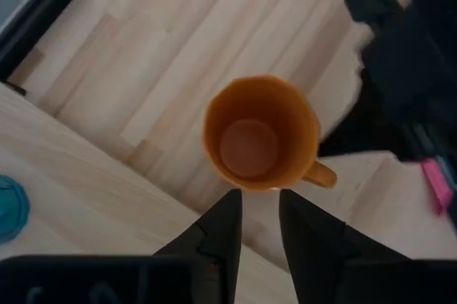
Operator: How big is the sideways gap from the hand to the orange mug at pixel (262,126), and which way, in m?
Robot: From here, 0.017 m right.
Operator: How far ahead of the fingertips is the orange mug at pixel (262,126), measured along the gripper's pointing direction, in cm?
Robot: The orange mug at pixel (262,126): 19.2 cm.
